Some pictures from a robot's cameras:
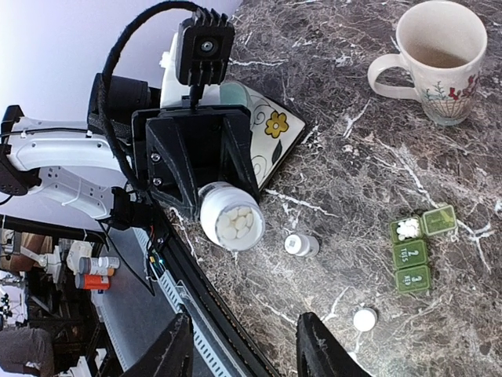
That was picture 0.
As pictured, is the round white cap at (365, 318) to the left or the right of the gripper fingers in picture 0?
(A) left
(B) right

B

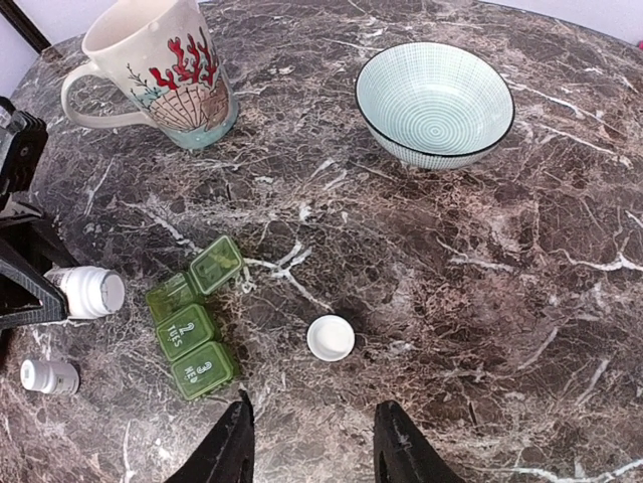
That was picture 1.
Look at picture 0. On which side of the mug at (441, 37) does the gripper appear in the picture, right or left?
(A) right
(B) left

B

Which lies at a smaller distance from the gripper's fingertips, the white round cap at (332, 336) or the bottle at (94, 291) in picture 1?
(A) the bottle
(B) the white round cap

B

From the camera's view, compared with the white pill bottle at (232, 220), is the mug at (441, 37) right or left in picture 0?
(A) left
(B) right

B

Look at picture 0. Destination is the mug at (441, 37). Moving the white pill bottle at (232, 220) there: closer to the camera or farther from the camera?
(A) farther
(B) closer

A

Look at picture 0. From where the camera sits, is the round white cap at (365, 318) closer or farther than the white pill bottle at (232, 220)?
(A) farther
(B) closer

A

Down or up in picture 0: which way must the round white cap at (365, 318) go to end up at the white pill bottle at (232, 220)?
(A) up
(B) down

A

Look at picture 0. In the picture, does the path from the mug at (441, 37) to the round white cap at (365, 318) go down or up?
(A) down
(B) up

A

